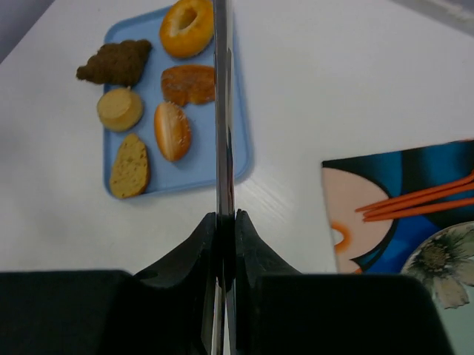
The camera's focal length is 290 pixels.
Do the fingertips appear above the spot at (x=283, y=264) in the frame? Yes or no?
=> Yes
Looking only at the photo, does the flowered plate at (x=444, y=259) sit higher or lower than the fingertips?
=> Lower
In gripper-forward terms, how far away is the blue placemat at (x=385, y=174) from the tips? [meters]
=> 0.143
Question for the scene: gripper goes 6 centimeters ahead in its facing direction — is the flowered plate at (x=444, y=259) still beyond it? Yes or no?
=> No
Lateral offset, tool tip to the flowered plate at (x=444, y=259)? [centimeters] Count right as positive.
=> 22.2
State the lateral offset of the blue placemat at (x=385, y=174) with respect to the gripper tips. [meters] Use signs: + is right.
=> 0.179
